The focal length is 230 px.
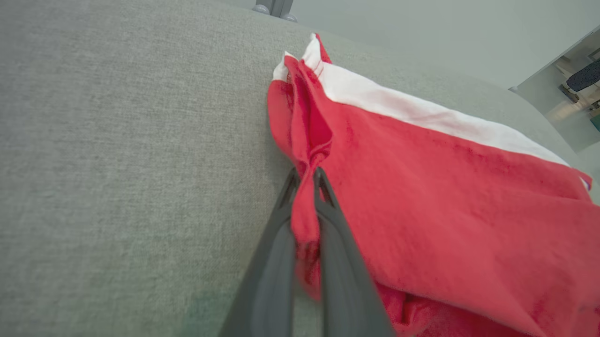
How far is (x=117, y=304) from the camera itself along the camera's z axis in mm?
80

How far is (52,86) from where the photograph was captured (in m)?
0.110

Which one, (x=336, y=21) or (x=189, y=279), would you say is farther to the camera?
(x=336, y=21)

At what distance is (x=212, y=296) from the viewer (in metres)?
0.092

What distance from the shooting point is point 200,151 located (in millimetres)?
121

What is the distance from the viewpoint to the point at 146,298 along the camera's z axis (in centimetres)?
8.4

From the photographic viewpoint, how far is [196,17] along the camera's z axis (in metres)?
0.183

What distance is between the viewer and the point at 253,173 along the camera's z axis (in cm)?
12.4

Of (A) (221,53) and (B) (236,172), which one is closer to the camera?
(B) (236,172)

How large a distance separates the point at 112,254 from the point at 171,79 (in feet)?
0.332

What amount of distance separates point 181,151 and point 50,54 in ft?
0.318

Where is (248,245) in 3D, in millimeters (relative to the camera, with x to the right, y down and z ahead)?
(-24, 39, 106)

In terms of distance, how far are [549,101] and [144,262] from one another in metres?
3.160

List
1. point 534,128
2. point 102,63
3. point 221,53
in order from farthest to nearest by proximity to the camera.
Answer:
point 534,128, point 221,53, point 102,63

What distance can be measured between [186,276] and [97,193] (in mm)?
53

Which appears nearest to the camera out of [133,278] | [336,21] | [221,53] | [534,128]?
[133,278]

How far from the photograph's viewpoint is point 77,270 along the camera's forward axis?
3.17 inches

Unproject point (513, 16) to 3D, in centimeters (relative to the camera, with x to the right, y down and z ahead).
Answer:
(58.4, -40.3, 59.2)

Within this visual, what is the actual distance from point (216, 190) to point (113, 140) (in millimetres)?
55

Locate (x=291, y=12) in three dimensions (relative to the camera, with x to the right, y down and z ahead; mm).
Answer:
(-20, -333, 501)

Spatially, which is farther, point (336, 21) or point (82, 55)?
point (336, 21)

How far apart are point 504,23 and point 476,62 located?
13.2 centimetres

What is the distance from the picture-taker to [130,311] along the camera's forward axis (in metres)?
0.081
